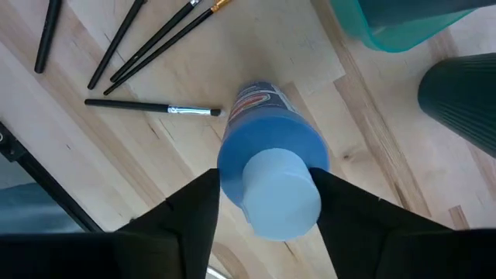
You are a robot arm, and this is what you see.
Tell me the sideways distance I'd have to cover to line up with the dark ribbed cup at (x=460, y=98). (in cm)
Around 13.6 cm right.
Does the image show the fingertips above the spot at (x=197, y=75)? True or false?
False.
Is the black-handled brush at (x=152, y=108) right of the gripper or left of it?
Looks like left.
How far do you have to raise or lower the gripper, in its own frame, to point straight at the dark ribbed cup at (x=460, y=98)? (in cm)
It's 2.1 cm up in the gripper's frame.
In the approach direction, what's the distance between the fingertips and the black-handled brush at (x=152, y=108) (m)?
0.138 m along the approach axis.
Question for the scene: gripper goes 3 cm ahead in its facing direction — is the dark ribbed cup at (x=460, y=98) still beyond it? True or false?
True
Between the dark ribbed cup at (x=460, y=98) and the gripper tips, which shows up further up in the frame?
In the frame, the dark ribbed cup at (x=460, y=98) appears further up.
